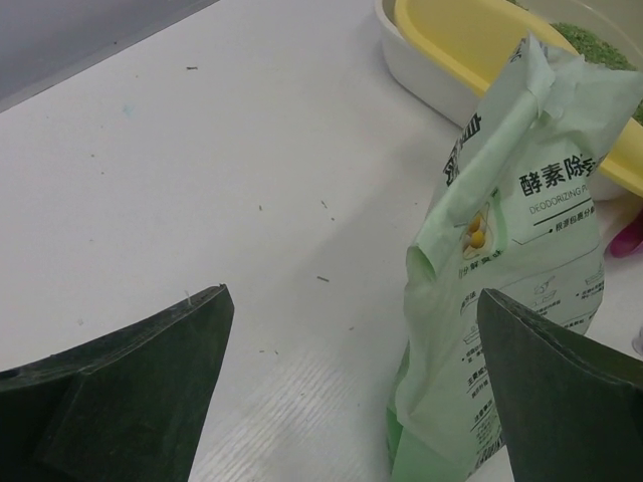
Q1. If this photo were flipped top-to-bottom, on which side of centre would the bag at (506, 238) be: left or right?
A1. right

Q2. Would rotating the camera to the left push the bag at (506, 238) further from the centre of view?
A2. yes

